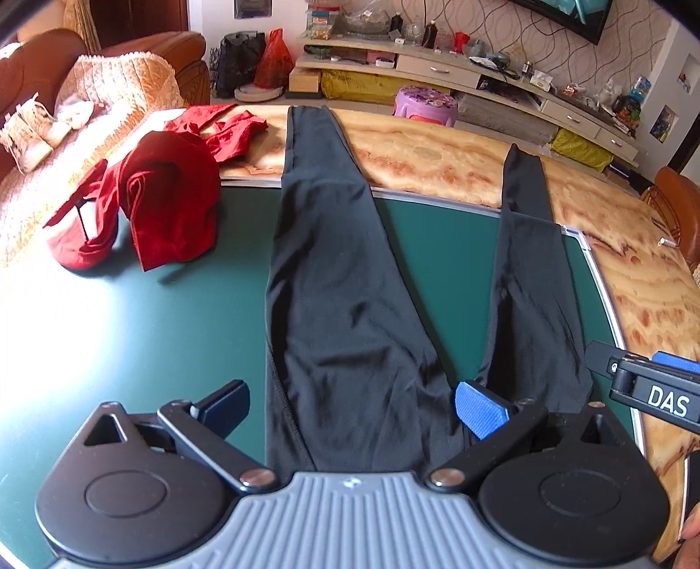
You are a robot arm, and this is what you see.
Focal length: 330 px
Question: How far away does the beige throw seen at (117,83) sit from the point where this was shot in inches? A rough figure will do. Return JSON.
Answer: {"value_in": 29}

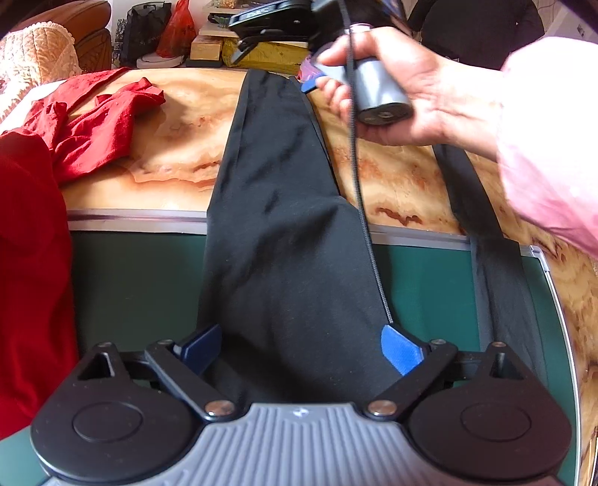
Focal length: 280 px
Question: How far away does the table seen at (179,165) sit from the point where this was shot in inches? A rough figure will do. Return JSON.
Answer: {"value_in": 9}

